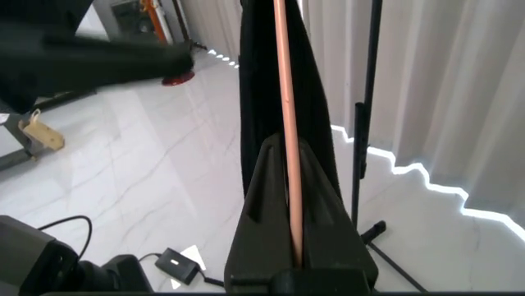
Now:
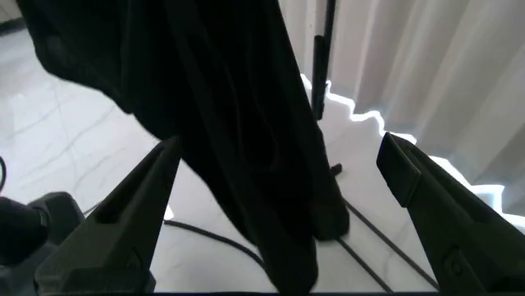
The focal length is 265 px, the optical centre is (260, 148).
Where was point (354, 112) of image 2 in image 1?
[396, 165]
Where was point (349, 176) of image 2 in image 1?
[393, 234]
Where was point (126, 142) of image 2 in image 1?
[170, 197]
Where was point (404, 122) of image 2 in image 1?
[452, 175]
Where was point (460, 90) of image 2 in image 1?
[512, 142]
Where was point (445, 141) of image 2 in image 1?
[502, 196]
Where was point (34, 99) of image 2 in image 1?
[92, 156]
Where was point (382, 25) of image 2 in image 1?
[418, 82]
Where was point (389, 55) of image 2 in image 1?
[427, 109]
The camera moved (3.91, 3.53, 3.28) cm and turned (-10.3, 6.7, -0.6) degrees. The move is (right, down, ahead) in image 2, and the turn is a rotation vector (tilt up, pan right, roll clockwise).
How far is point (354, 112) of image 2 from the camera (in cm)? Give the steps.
In image 1: (396, 165)
Lens distortion: small
With the camera's turn undone = (396, 165) rotated by (10.3, -6.7, 0.6) degrees = (359, 119)
Shift in y = 119 − 112 = 7 px, too small to triangulate
Depth by eye ≈ 145.7 cm
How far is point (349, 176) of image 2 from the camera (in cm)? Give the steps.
In image 1: (393, 234)
Lens distortion: small
With the camera's turn undone = (393, 234) rotated by (10.3, -6.7, 0.6) degrees = (351, 182)
Shift in y = 182 − 176 = 6 px, too small to triangulate
Depth by eye ≈ 121.5 cm
